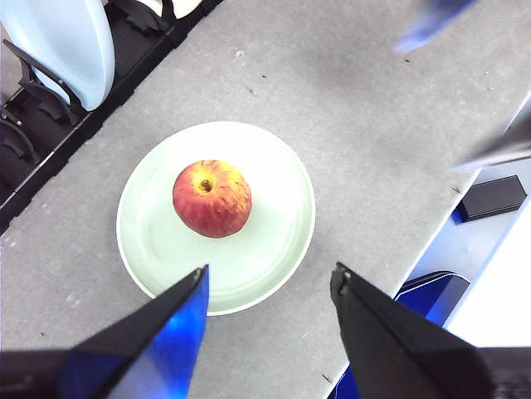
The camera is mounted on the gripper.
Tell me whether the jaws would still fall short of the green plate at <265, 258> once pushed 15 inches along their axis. No
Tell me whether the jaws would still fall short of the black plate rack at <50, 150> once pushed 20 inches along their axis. No
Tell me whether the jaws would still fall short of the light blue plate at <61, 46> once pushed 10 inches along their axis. Yes
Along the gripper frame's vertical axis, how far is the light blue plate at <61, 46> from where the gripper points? Move 3.3 inches up.
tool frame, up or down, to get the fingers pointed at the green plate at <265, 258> You'd move down.
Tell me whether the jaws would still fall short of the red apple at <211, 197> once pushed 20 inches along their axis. No
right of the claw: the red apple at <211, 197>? No
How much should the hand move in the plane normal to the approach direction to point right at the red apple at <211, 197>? Shift 1.9 inches left and 1.3 inches down.
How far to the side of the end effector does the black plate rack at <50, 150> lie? Around 9.9 inches left.
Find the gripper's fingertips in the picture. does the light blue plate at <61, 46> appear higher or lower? In the picture, the light blue plate at <61, 46> appears higher than the gripper's fingertips.
